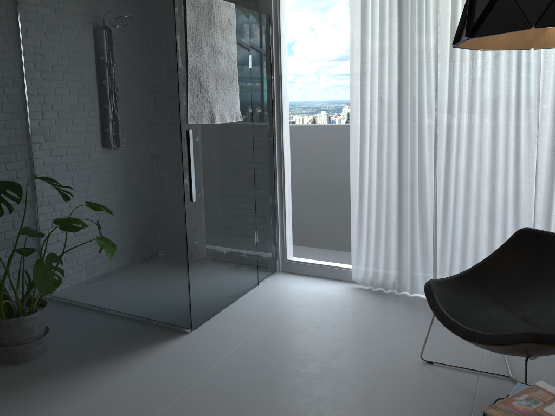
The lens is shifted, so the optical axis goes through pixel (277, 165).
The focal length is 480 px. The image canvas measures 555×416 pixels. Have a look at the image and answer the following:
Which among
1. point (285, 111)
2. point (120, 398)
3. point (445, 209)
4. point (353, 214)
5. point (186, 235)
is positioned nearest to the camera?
point (120, 398)

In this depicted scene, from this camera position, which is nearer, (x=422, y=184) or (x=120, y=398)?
(x=120, y=398)

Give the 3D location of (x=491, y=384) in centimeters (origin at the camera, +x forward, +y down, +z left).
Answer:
(238, 109, -106)

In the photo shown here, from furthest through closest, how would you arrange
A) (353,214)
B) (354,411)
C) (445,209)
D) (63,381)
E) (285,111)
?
(285,111)
(353,214)
(445,209)
(63,381)
(354,411)

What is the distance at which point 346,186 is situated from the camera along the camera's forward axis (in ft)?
12.3

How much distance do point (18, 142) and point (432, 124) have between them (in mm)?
2918

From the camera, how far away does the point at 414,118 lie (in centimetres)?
332

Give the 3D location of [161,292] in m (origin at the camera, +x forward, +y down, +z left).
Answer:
(3.08, 0.82, 0.75)

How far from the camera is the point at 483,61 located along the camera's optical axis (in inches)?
120

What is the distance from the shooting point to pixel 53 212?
137 inches

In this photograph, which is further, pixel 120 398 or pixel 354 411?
pixel 120 398

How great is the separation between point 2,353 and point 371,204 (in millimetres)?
2516

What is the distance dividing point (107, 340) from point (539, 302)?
2.46 meters

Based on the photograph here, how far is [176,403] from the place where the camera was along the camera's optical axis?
229 centimetres

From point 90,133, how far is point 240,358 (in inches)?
68.4

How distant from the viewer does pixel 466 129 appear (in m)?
3.18

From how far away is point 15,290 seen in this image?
2654 mm

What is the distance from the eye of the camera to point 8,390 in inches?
96.2

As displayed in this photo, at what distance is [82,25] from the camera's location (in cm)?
311

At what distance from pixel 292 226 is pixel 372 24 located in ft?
5.67

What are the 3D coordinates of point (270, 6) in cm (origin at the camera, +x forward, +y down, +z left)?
(376, -125, 5)

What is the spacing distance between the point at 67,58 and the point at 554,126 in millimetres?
3134

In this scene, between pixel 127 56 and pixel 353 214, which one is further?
pixel 353 214
